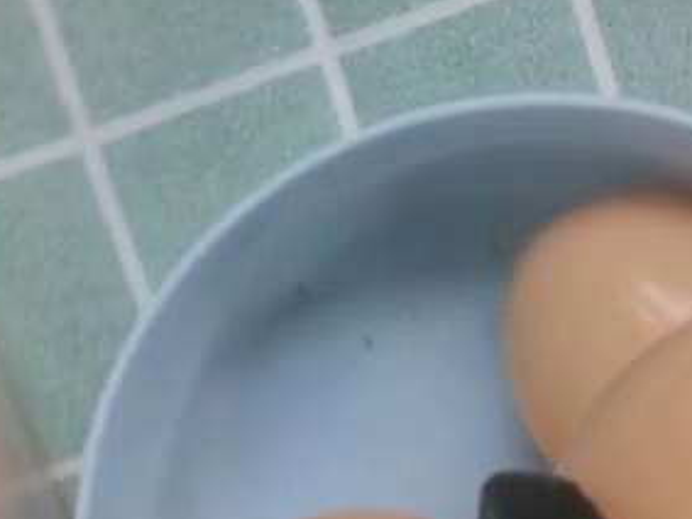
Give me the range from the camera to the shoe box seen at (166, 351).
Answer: not in view
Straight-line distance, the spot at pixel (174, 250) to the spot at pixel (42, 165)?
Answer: approximately 2.7 cm
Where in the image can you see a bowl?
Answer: (306, 388)
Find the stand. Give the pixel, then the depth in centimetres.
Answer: no stand visible
